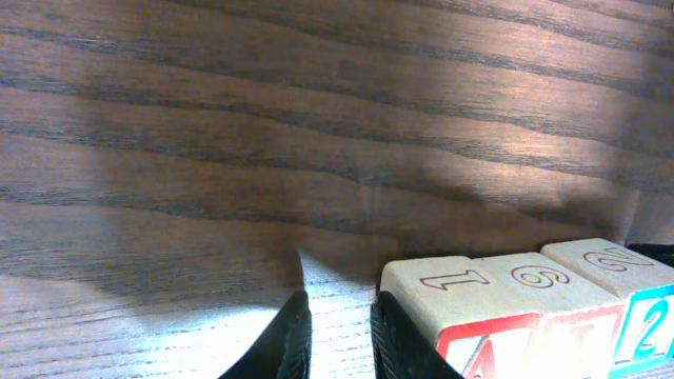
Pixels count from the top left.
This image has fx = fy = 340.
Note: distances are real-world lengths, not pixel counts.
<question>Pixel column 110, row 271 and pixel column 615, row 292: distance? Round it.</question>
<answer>Around 13cm.</answer>
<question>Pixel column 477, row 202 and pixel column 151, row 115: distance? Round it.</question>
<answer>Around 9cm.</answer>
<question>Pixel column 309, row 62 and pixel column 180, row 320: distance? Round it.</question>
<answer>Around 8cm.</answer>
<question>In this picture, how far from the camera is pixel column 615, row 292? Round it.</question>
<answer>I'd say 9cm.</answer>
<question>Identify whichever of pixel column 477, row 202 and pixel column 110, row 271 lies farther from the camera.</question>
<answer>Pixel column 477, row 202 is the farther one.</answer>
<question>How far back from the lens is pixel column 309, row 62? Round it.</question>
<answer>Depth: 8cm.</answer>
